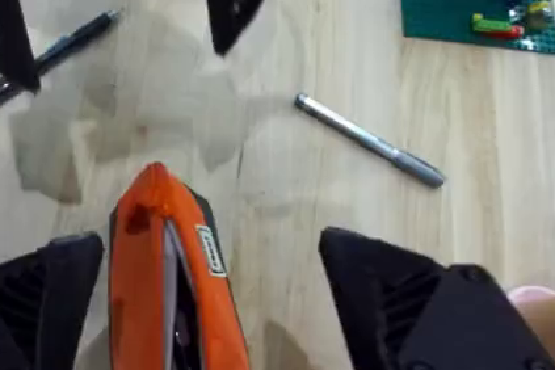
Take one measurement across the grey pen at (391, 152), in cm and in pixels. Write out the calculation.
Real size ~ 14.2 cm
Opposite edges: (296, 95), (443, 183)
Size in the image = sqrt((443 - 296)**2 + (183 - 95)**2) = 171 px
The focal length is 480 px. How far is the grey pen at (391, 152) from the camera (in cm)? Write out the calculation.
Depth = focal length * real size / size in the image = 480 * 14.2 / 171 = 39.9 cm
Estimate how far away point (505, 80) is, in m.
0.451
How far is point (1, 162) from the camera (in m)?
0.371
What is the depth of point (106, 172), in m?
0.379
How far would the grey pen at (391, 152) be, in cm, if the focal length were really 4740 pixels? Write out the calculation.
Depth = focal length * real size / size in the image = 4740 * 14.2 / 171 = 393.6 cm
